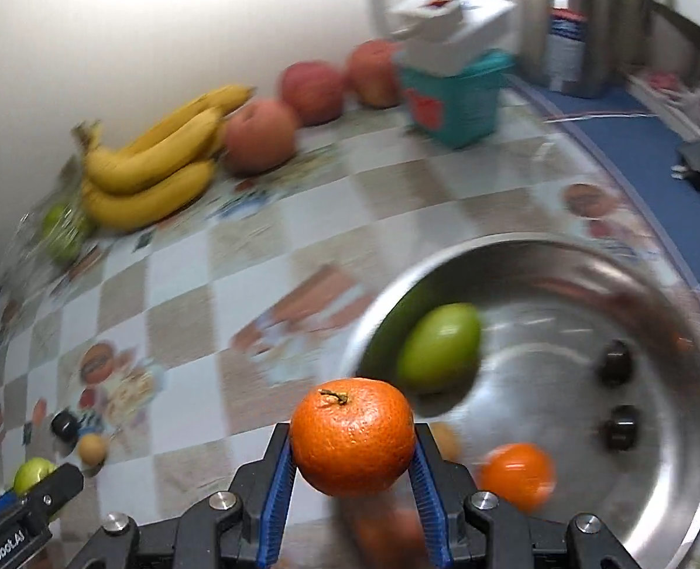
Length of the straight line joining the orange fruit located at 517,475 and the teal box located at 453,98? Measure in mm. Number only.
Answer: 269
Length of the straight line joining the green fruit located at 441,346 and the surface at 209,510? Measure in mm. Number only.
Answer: 136
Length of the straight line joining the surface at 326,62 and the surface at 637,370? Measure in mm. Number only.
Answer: 398
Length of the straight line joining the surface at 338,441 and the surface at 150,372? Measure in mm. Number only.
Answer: 213
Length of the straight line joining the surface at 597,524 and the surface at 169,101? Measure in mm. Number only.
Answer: 494
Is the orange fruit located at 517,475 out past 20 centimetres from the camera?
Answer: no
